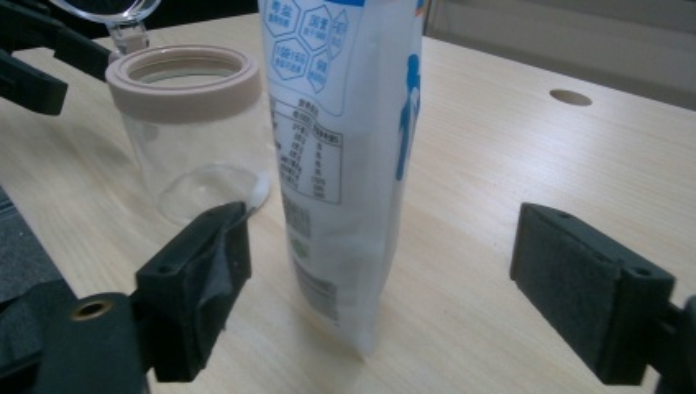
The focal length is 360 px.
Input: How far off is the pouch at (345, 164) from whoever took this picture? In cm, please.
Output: 11.0 cm
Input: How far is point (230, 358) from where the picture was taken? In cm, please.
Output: 16.6 cm
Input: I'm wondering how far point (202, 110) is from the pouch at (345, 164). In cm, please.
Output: 10.4 cm
